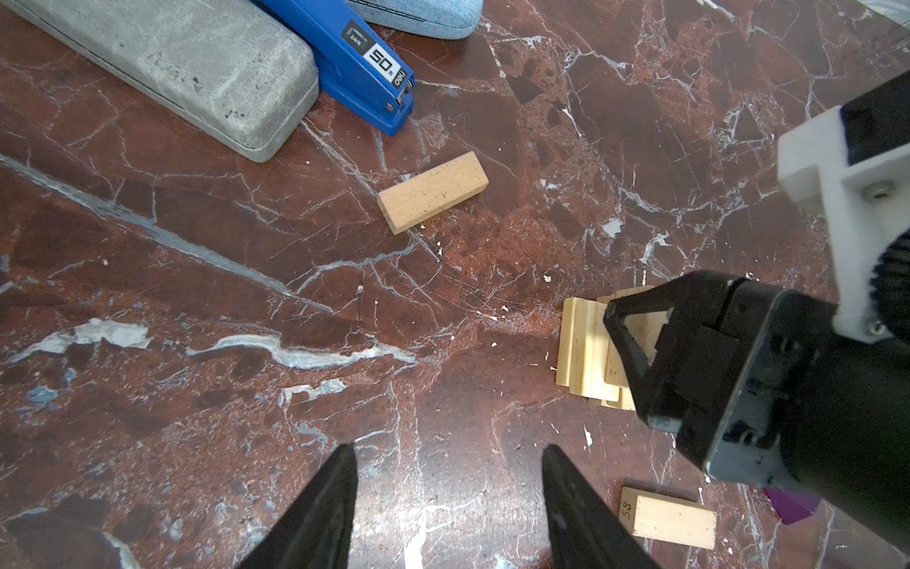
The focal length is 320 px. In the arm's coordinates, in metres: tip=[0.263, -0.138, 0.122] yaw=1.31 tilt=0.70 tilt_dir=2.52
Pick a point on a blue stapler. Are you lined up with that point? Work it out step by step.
Blue stapler: pixel (365, 76)
Spot straight below the gripper: (398, 404)
Offset right in the image ≈ -0.029 m
Offset up in the image ≈ 0.184 m
Image right, in the arm's axes = (cos(yaw), sin(yaw)) = (cos(1.31), sin(1.31)) = (0.258, 0.966)
Image up, in the arm's axes = (-sin(yaw), cos(yaw)) = (-0.966, 0.258)
Move = offset right · image right + offset up · image up = -0.029 · (0.258, 0.966) + 0.184 · (-0.966, 0.258) = (-0.185, 0.019) m
New position = tip + move = (0.263, -0.138) + (-0.185, 0.019) = (0.078, -0.119) m
Distance to move = √((-0.185)² + 0.019²) = 0.186 m
Lined up (within 0.02 m)? 0.186 ≥ 0.02, so no
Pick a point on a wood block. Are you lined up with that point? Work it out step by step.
Wood block: pixel (456, 180)
Spot straight below the gripper: (398, 404)
Offset right in the image ≈ 0.034 m
Offset up in the image ≈ 0.139 m
Image right, in the arm's axes = (cos(yaw), sin(yaw)) = (cos(1.31), sin(1.31)) = (0.258, 0.966)
Image up, in the arm's axes = (-sin(yaw), cos(yaw)) = (-0.966, 0.258)
Move = offset right · image right + offset up · image up = 0.034 · (0.258, 0.966) + 0.139 · (-0.966, 0.258) = (-0.126, 0.069) m
New position = tip + move = (0.263, -0.138) + (-0.126, 0.069) = (0.137, -0.069) m
Distance to move = √((-0.126)² + 0.069²) = 0.144 m
Lined up (within 0.02 m)? 0.144 ≥ 0.02, so no
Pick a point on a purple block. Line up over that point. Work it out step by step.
Purple block: pixel (794, 506)
Spot straight below the gripper: (398, 404)
Offset right in the image ≈ 0.323 m
Offset up in the image ≈ -0.089 m
Image right, in the arm's axes = (cos(yaw), sin(yaw)) = (cos(1.31), sin(1.31)) = (0.258, 0.966)
Image up, in the arm's axes = (-sin(yaw), cos(yaw)) = (-0.966, 0.258)
Move = offset right · image right + offset up · image up = 0.323 · (0.258, 0.966) + (-0.089) · (-0.966, 0.258) = (0.169, 0.289) m
New position = tip + move = (0.263, -0.138) + (0.169, 0.289) = (0.432, 0.151) m
Distance to move = √(0.169² + 0.289²) = 0.335 m
Already lined up (within 0.02 m)? 0.335 ≥ 0.02, so no
